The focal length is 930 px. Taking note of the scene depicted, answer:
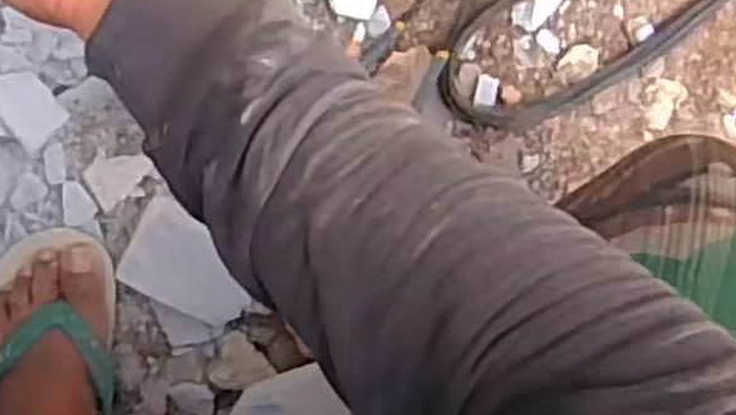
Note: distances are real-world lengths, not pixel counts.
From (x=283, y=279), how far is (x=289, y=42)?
0.094 meters

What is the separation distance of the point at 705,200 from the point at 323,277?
226mm

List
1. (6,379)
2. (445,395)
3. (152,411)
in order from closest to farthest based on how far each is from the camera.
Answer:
(445,395)
(6,379)
(152,411)

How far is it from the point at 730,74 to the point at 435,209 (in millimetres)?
566

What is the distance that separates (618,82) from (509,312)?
52.5cm

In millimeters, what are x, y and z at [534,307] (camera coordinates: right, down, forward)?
(59, 36, 338)

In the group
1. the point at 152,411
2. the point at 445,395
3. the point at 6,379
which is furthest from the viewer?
the point at 152,411

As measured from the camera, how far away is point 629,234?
0.479m

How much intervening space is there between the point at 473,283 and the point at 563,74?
0.505 metres

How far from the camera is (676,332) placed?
0.340m

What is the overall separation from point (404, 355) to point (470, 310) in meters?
0.030

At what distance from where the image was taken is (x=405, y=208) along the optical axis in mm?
348

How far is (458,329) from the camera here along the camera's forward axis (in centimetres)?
34.0

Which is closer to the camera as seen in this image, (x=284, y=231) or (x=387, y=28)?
(x=284, y=231)

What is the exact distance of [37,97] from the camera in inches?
27.95

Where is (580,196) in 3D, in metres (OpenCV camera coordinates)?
(0.115, -0.006, 0.512)

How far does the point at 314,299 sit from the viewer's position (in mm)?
362

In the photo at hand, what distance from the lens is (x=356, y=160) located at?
355mm

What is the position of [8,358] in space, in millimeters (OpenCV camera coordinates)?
(-266, 111, 677)

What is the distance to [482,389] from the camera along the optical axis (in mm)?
337

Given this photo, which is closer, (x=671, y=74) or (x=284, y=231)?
(x=284, y=231)

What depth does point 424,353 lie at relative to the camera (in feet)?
1.127

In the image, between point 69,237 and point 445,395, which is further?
point 69,237
